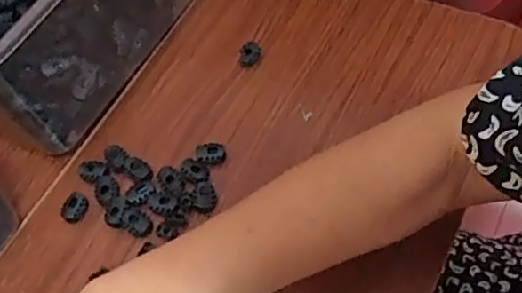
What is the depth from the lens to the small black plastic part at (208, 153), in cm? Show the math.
Edge pixels: (194, 154), (226, 154)
Real span parallel to the image plane ≈ 2.4 cm
Apparent span = 226 - 194 = 32 px
Focal length ≈ 590 px
Depth = focal length * real span / apparent span = 590 * 2.4 / 32 = 44.2 cm
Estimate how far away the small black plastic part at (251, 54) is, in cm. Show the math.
Edge pixels: (249, 40), (249, 68)
Real span parallel to the image plane ≈ 2.3 cm
Apparent span = 68 - 40 = 28 px
Depth = focal length * real span / apparent span = 590 * 2.3 / 28 = 48.5 cm
